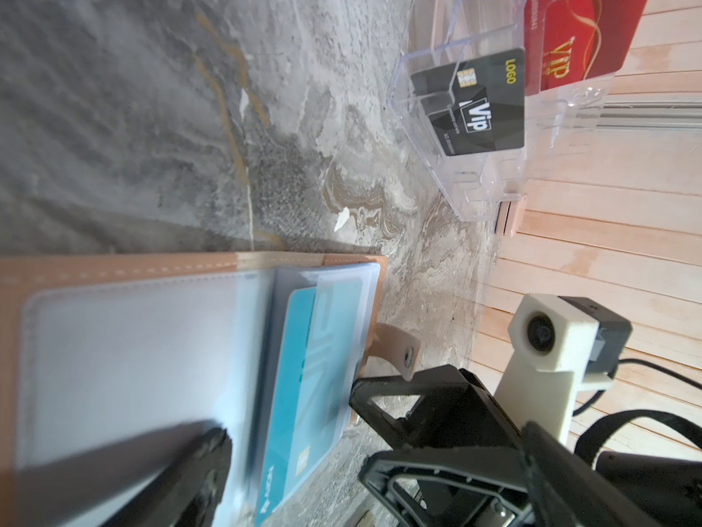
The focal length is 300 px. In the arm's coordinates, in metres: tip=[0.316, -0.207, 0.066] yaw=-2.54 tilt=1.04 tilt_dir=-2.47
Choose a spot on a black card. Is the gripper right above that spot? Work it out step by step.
Black card: pixel (481, 125)
Where the gripper would land: (290, 390)
Offset right in the image ≈ 0.150 m
Offset up in the image ≈ 0.088 m
Image right, in the arm's axes = (cos(yaw), sin(yaw)) = (cos(-2.54), sin(-2.54)) = (-0.824, -0.566)
Image up, in the arm's axes = (-sin(yaw), cos(yaw)) = (0.566, -0.824)
Move = offset right × image right + offset up × image up = 0.150 × (-0.824, -0.566) + 0.088 × (0.566, -0.824) = (-0.074, -0.157) m
Goal = tip + move = (0.316, -0.207) + (-0.074, -0.157) = (0.242, -0.364) m
Distance to move = √((-0.074)² + (-0.157)²) = 0.174 m
Lined up (within 0.02 m)? 0.174 ≥ 0.02, so no
